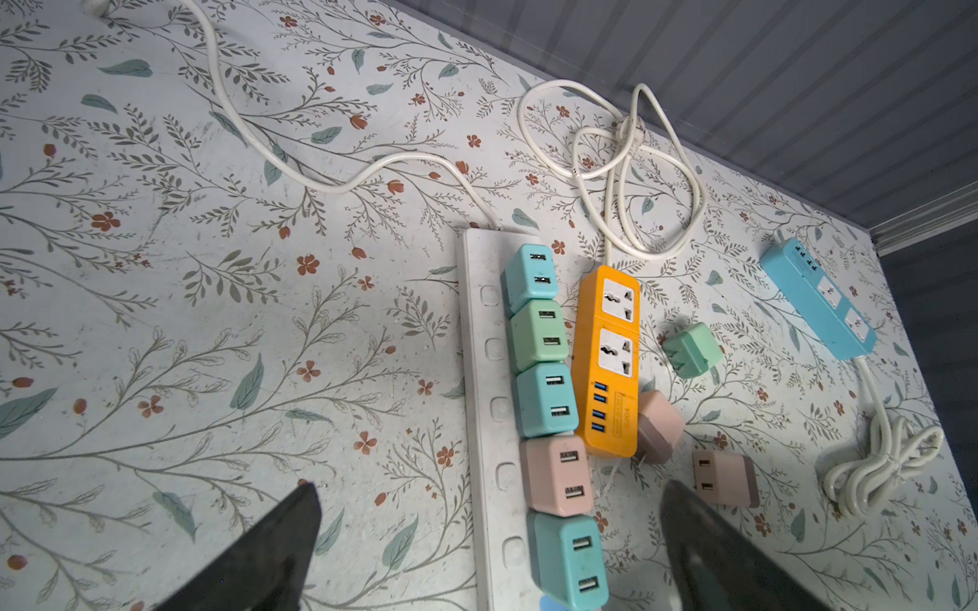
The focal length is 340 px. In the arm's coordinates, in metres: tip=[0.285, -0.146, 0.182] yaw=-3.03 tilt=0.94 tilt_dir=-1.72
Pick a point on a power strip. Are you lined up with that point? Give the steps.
Power strip: pixel (507, 590)
Where the gripper would land if lowered vertically: (407, 481)
Gap right in the image: about 0.063 m
Gap up in the image: about -0.058 m
Image right, in the arm's axes = (cos(yaw), sin(yaw)) = (cos(-3.03), sin(-3.03)) = (-0.994, -0.111)
Image up, in the arm's axes = (-sin(yaw), cos(yaw)) = (0.111, -0.994)
Move = gap right * image right + gap up * image up = 0.063 * (-0.994, -0.111) + (-0.058) * (0.111, -0.994) = (-0.069, 0.051) m
New position = tip + move = (0.285, -0.146) + (-0.069, 0.051) = (0.216, -0.095) m
Distance to move = sqrt((-0.069)^2 + 0.051^2) = 0.086 m
Lined up (within 0.02 m)? 0.086 >= 0.02, so no
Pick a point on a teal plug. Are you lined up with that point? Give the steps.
Teal plug: pixel (694, 353)
Where the gripper would land if lowered vertically: (407, 481)
Gap right in the image: about 0.263 m
Gap up in the image: about 0.104 m
Image right, in the arm's axes = (cos(yaw), sin(yaw)) = (cos(-3.03), sin(-3.03)) = (-0.994, -0.111)
Image up, in the arm's axes = (-sin(yaw), cos(yaw)) = (0.111, -0.994)
Move = gap right * image right + gap up * image up = 0.263 * (-0.994, -0.111) + 0.104 * (0.111, -0.994) = (-0.250, -0.133) m
New position = tip + move = (0.285, -0.146) + (-0.250, -0.133) = (0.035, -0.279) m
Distance to move = sqrt((-0.250)^2 + (-0.133)^2) = 0.283 m
Lined up (within 0.02 m)? 0.283 >= 0.02, so no
